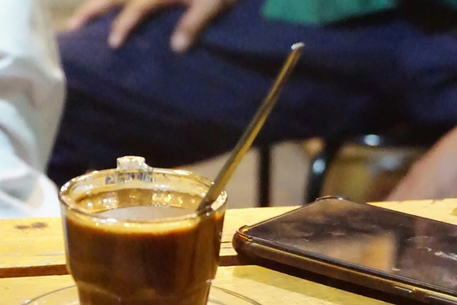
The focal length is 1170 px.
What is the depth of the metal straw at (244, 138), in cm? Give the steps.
Opposite edges: (302, 43), (202, 213)
Actual size: about 10.5 cm
Apparent size = sqrt((302 - 202)^2 + (213 - 43)^2) = 197 px
Depth = focal length * actual size / apparent size = 1170 * 10.5 / 197 = 62.4 cm
